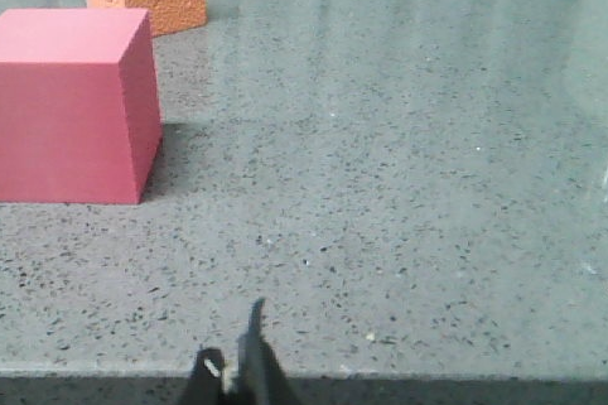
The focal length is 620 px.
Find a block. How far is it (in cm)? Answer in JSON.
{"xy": [56, 83], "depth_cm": 22.4}
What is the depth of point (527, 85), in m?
0.331
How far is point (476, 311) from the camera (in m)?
0.196
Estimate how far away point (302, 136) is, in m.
0.294
